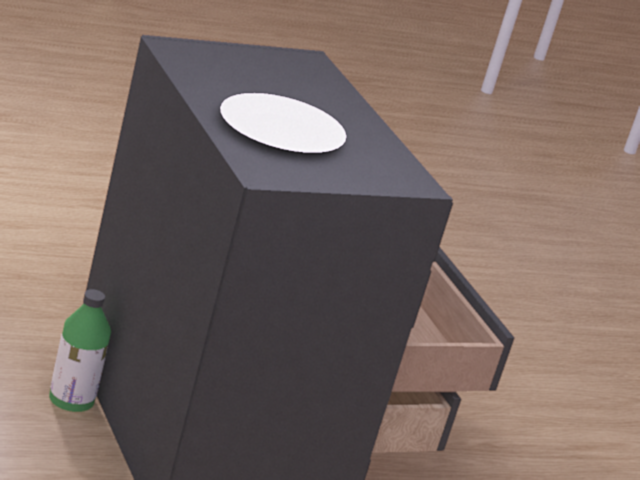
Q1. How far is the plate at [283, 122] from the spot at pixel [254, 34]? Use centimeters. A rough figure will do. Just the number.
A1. 185

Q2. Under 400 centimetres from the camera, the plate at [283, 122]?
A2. yes

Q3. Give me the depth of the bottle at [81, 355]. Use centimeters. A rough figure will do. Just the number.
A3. 248

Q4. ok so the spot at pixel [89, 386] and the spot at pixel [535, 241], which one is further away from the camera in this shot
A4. spot at pixel [535, 241]

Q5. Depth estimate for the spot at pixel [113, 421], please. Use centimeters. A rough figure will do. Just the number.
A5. 250

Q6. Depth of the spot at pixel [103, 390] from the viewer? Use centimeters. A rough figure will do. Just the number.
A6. 254

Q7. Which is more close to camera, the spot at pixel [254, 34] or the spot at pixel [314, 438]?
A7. spot at pixel [314, 438]

